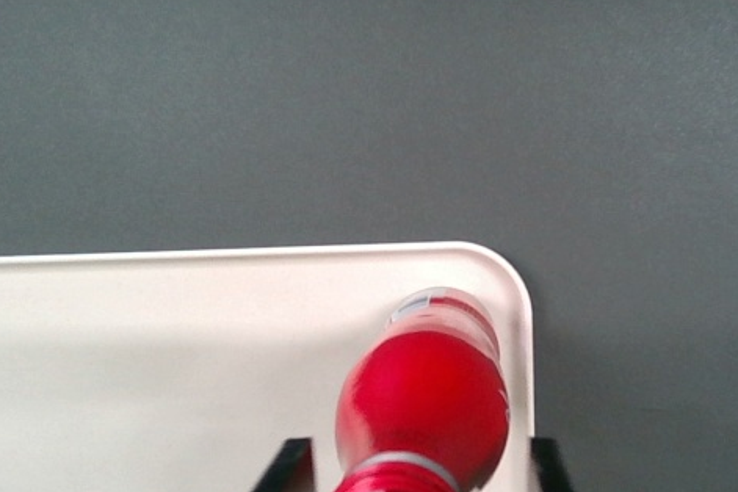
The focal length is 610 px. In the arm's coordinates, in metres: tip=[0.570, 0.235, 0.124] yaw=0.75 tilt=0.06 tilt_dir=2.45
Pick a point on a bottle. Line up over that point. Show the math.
Bottle: pixel (420, 409)
Going straight down, the gripper lands at: (412, 466)
Gap right in the image ≈ 0.002 m
Gap up in the image ≈ 0.014 m
Image right, in the arm's axes = (cos(yaw), sin(yaw)) = (cos(0.75), sin(0.75)) = (0.732, 0.682)
Image up, in the arm's axes = (-sin(yaw), cos(yaw)) = (-0.682, 0.732)
Move = gap right * image right + gap up * image up = 0.002 * (0.732, 0.682) + 0.014 * (-0.682, 0.732) = (-0.008, 0.012) m
Goal = tip + move = (0.570, 0.235) + (-0.008, 0.012) = (0.562, 0.247) m
Length of the move = sqrt((-0.008)^2 + 0.012^2) = 0.014 m
Already lined up (within 0.02 m)? 0.014 < 0.02, so yes
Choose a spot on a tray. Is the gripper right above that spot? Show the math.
Tray: pixel (130, 353)
Going straight down, the gripper lands at: (412, 466)
Gap right in the image ≈ -0.150 m
Gap up in the image ≈ 0.000 m
Image right, in the arm's axes = (cos(yaw), sin(yaw)) = (cos(0.75), sin(0.75)) = (0.732, 0.682)
Image up, in the arm's axes = (-sin(yaw), cos(yaw)) = (-0.682, 0.732)
Move = gap right * image right + gap up * image up = -0.150 * (0.732, 0.682) + 0.000 * (-0.682, 0.732) = (-0.110, -0.102) m
Goal = tip + move = (0.570, 0.235) + (-0.110, -0.102) = (0.460, 0.133) m
Length of the move = sqrt((-0.110)^2 + (-0.102)^2) = 0.150 m
Lined up (within 0.02 m)? 0.150 >= 0.02, so no
